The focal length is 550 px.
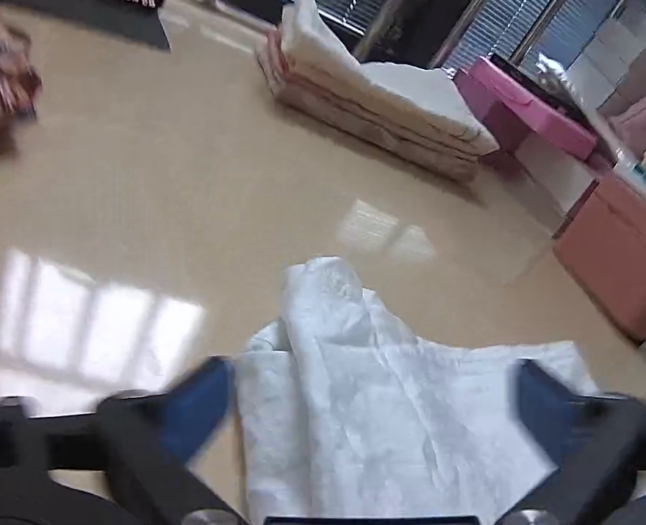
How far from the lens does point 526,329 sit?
429mm

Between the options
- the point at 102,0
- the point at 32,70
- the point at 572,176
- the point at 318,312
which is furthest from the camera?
the point at 572,176

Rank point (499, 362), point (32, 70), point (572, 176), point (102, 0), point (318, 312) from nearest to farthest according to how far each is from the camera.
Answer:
1. point (318, 312)
2. point (32, 70)
3. point (499, 362)
4. point (102, 0)
5. point (572, 176)

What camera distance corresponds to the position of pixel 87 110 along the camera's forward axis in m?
0.34

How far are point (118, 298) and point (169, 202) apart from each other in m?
0.10

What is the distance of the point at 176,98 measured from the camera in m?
0.44

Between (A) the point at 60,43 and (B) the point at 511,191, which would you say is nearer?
(A) the point at 60,43

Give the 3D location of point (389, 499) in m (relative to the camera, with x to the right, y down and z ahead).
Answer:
(0.021, 0.081, 0.174)

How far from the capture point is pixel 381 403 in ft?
0.72

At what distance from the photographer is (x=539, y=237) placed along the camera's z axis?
0.67 metres

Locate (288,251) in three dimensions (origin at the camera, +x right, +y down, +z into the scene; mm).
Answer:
(-22, -7, 342)

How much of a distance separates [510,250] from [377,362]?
368 mm

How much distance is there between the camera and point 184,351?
232mm

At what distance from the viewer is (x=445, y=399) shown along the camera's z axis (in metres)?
0.28

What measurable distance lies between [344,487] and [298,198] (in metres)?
0.27

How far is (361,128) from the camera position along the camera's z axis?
0.58 m

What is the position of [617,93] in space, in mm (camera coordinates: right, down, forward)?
(473, -272, 762)

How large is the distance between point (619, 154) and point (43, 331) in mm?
740

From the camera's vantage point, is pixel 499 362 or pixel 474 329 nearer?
pixel 499 362

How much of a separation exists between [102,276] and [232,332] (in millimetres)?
67

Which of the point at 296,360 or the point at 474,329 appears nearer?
the point at 296,360

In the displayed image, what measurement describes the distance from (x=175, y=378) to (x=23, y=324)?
0.218 feet

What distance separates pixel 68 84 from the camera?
35.8 centimetres
